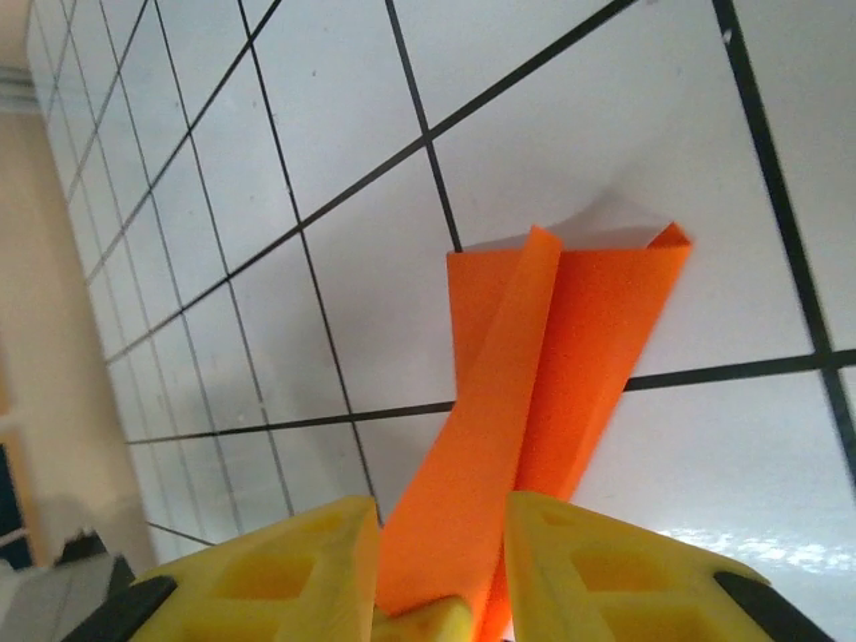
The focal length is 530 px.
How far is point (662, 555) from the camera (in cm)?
6.7
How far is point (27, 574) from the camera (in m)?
0.137
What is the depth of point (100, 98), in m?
0.465
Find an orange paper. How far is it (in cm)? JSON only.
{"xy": [442, 538], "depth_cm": 20.1}
